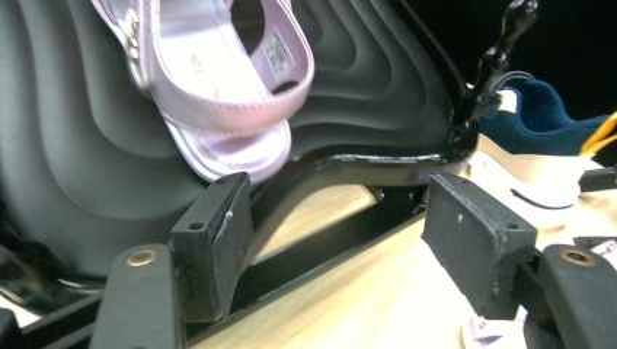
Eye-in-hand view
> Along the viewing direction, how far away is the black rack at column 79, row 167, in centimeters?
13.5 cm from the camera.
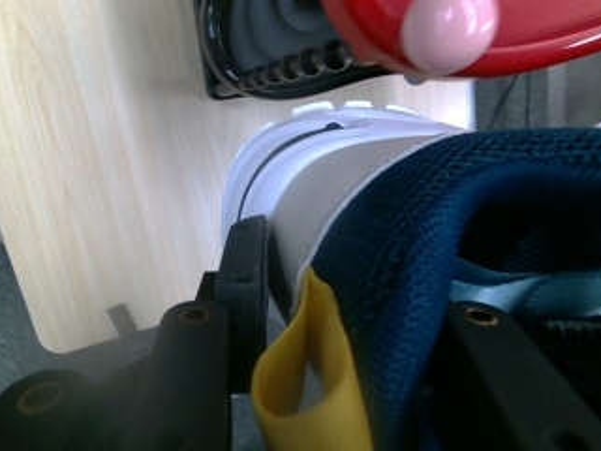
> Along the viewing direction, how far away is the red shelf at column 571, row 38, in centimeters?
15.9 cm from the camera.
